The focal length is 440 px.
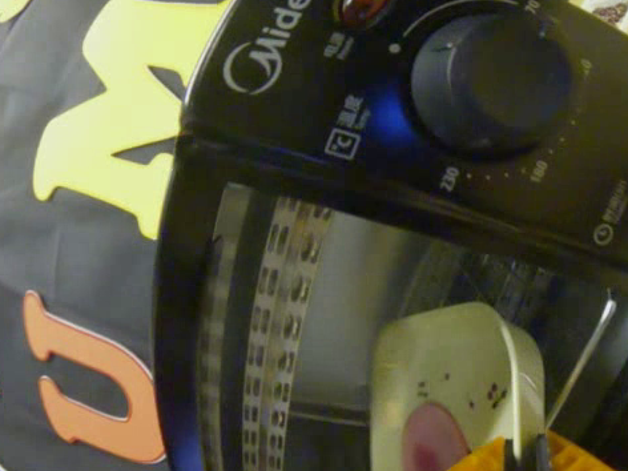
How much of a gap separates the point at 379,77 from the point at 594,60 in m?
0.05

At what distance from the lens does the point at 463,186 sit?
88 millimetres

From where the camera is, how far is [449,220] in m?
0.09

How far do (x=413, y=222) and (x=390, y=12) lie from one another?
0.176 ft

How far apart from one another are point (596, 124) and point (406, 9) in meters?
0.06

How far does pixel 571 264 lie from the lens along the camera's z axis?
0.315ft

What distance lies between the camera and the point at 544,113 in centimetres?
7.5

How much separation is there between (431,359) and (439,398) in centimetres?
2.3

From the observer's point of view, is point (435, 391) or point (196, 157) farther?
point (435, 391)

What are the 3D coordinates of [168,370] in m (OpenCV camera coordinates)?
(-0.047, 0.041, 0.116)

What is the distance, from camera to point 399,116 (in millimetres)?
84

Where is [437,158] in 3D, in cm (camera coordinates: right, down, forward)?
(2.5, -1.8, 8.6)

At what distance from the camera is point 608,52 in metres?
0.08

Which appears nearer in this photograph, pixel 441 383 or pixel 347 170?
pixel 347 170

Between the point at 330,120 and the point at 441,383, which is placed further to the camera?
the point at 441,383

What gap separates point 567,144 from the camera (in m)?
0.08

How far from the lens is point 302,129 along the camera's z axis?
0.09 meters

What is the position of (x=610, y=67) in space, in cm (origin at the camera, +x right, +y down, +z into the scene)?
(6.5, -5.0, 7.8)

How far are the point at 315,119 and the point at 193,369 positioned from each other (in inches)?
3.43

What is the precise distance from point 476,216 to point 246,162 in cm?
5.3

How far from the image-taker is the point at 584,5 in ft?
0.91
